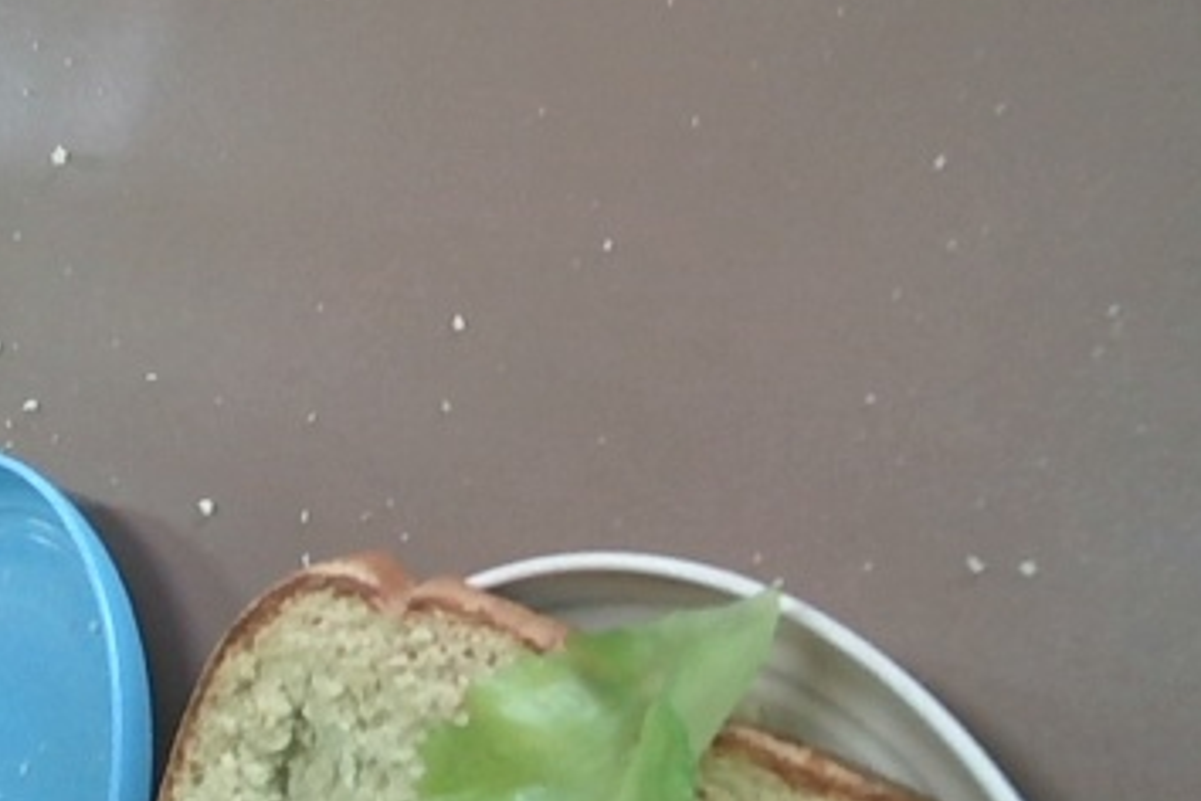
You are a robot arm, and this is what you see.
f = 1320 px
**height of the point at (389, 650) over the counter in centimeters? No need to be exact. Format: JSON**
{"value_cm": 4}

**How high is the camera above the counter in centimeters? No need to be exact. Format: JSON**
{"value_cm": 24}

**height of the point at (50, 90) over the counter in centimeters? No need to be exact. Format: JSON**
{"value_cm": 0}

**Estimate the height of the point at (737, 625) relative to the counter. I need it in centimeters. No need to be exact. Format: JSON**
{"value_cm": 4}

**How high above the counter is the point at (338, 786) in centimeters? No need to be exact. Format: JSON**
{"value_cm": 4}

